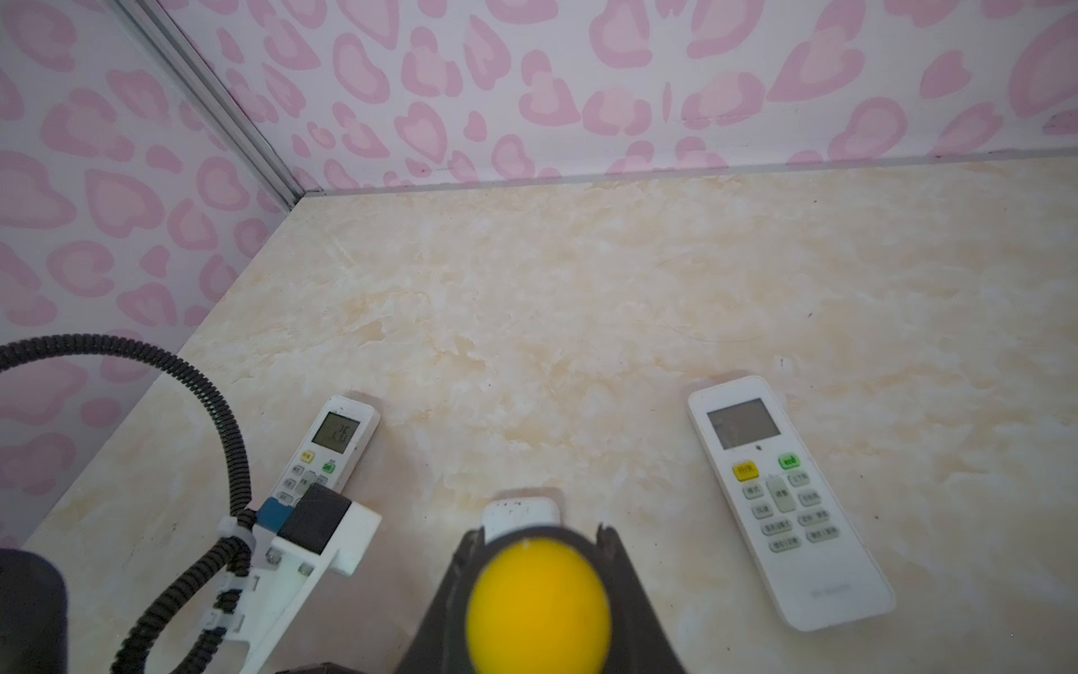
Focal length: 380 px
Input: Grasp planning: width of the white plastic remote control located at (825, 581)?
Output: 58 millimeters.
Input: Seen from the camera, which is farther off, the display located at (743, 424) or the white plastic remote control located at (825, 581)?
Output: The display.
